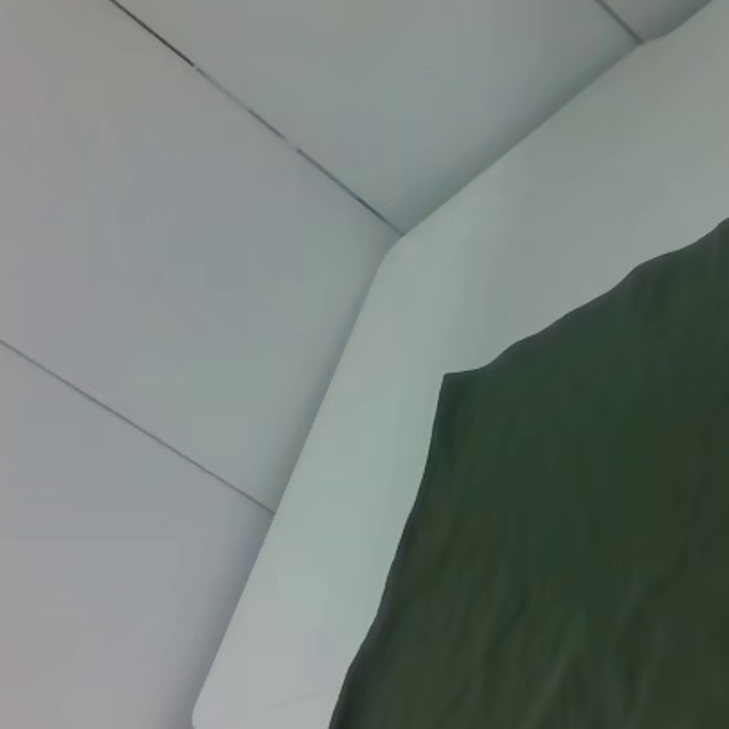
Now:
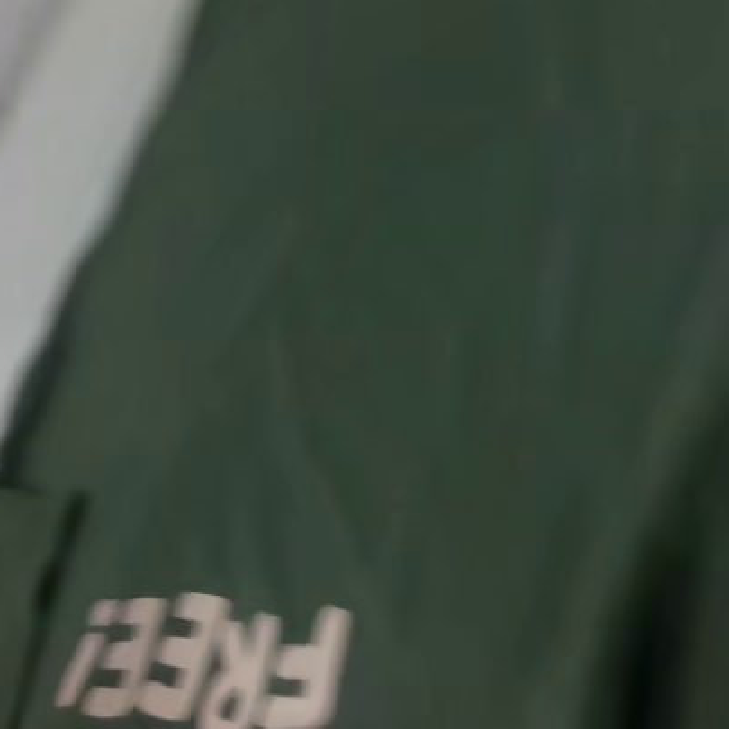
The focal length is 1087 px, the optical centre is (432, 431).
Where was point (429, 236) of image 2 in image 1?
out of view
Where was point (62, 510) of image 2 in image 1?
out of view
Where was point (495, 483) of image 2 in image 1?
out of view
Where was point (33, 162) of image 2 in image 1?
[311, 557]
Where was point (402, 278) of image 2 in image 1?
[723, 696]
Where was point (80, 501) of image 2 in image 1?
out of view
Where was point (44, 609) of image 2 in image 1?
out of view
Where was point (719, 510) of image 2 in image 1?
out of view
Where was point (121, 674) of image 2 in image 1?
out of view
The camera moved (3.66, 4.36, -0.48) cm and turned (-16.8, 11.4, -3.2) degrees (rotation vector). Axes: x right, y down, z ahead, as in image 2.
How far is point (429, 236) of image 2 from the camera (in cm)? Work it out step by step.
Match in image 1: out of view, so can't triangulate
Estimated depth ~ 48.2 cm
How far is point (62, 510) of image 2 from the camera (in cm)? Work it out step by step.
Match in image 1: out of view, so can't triangulate
Estimated depth ~ 57.0 cm
